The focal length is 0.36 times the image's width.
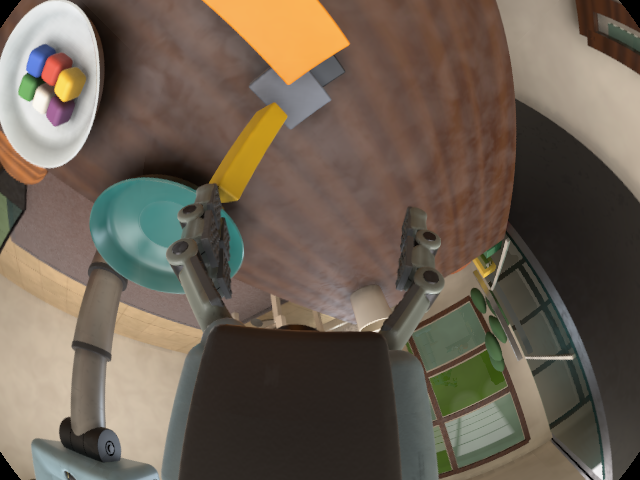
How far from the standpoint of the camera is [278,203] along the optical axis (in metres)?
0.305

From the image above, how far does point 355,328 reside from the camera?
2.161 m

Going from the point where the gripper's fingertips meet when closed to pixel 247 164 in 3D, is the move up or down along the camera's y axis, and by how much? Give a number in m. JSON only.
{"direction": "up", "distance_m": 0.034}

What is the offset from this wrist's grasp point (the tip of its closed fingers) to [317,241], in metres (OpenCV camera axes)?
(0.000, 0.019, 0.237)

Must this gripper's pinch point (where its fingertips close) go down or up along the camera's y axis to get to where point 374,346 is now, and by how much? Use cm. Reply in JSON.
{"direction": "down", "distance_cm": 3.4}

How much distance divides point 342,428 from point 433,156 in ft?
1.153

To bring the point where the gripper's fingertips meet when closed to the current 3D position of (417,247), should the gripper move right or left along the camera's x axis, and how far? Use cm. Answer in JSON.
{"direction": "right", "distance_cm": 5.3}

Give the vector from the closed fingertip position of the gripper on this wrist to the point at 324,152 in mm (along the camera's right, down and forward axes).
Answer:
(10, -87, 117)

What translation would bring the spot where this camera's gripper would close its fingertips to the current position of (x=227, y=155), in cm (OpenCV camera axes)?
(-6.4, -4.5, 0.8)

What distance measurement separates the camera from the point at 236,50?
152 mm

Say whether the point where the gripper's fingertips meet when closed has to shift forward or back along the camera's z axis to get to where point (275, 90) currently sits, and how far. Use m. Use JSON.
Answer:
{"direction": "forward", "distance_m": 0.025}

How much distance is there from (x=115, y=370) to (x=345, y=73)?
4255 mm

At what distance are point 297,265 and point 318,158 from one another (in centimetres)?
21.5

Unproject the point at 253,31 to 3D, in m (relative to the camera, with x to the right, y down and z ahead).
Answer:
(-0.042, -0.132, 0.100)

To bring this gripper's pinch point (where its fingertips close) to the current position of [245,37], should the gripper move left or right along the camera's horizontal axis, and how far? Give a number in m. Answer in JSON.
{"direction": "left", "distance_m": 0.043}

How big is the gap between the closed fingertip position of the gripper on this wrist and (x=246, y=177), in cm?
5.2

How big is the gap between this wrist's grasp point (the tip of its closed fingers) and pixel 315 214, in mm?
192

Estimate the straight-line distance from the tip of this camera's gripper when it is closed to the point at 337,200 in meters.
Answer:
0.186

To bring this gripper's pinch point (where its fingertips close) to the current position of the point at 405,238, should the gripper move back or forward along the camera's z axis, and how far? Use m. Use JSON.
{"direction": "back", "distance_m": 0.019}

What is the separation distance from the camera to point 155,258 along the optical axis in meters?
0.301
